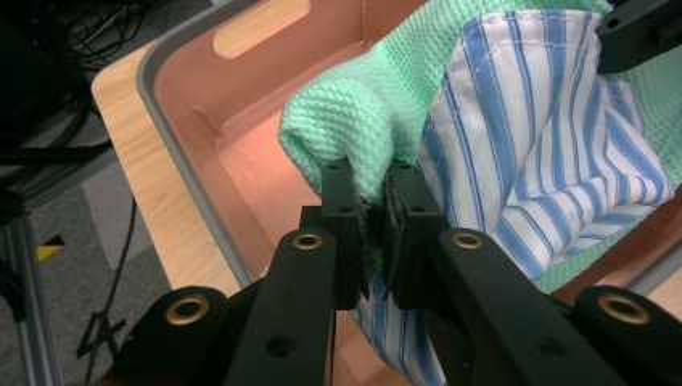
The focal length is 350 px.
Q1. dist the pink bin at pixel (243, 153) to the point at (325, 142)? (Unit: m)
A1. 0.193m

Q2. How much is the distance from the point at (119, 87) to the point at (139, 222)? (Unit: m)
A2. 0.901m

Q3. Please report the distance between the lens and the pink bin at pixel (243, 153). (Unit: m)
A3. 0.282m

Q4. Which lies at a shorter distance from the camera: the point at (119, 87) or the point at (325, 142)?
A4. The point at (325, 142)

